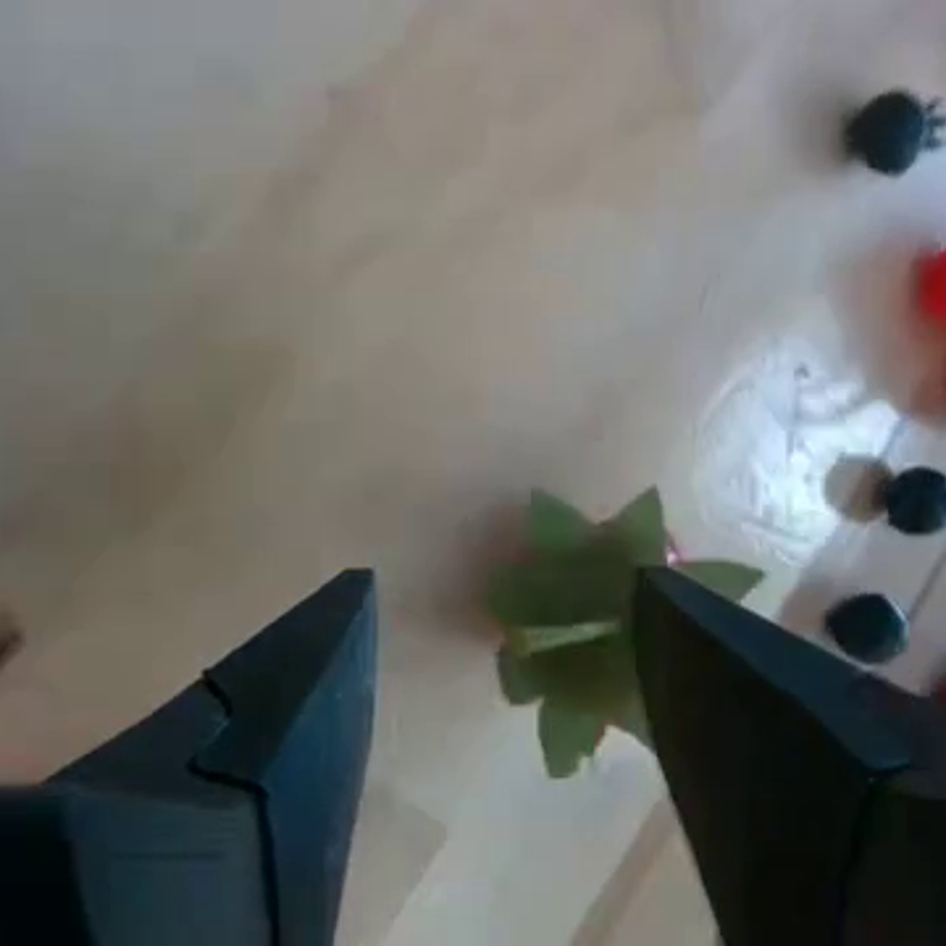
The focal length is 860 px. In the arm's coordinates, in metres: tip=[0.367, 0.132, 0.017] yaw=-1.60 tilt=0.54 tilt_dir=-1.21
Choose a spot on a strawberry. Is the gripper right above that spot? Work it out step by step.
Strawberry: pixel (584, 624)
Spot straight below the gripper: (426, 570)
Gap right in the image: about 0.014 m
Gap up in the image: about -0.005 m
Image right, in the arm's axes = (cos(yaw), sin(yaw)) = (cos(-1.60), sin(-1.60)) = (-0.029, -1.000)
Image up, in the arm's axes = (-sin(yaw), cos(yaw)) = (1.000, -0.029)
Move = gap right * image right + gap up * image up = 0.014 * (-0.029, -1.000) + (-0.005) * (1.000, -0.029) = (-0.005, -0.014) m
Target = tip + move = (0.367, 0.132) + (-0.005, -0.014) = (0.362, 0.118) m
Length of the move = sqrt((-0.005)^2 + (-0.014)^2) = 0.015 m
Lined up (within 0.02 m)? 0.015 < 0.02, so yes
